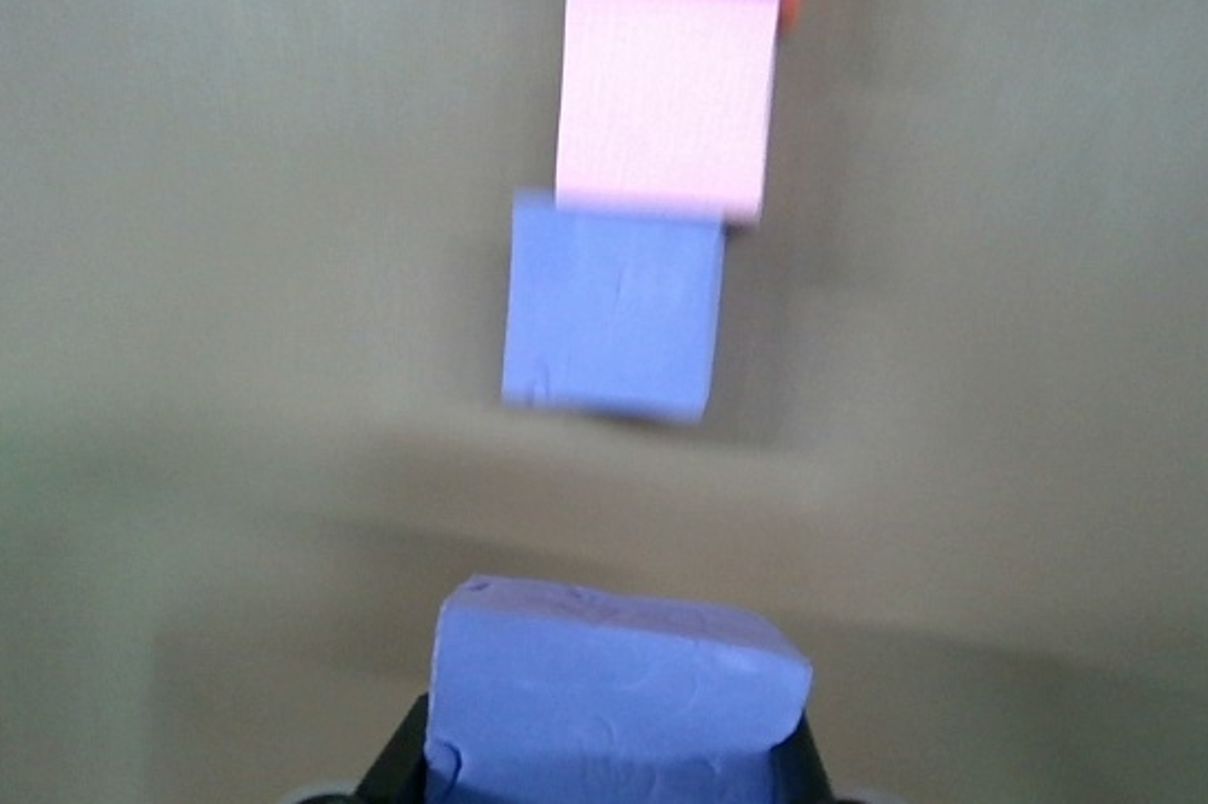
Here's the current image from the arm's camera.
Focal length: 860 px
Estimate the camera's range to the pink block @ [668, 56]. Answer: Looks like 235 mm.
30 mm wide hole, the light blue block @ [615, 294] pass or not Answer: no
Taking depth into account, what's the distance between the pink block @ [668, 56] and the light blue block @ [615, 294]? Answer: Best guess: 67 mm.
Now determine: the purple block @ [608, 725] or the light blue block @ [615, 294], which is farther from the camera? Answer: The light blue block lies farther out.
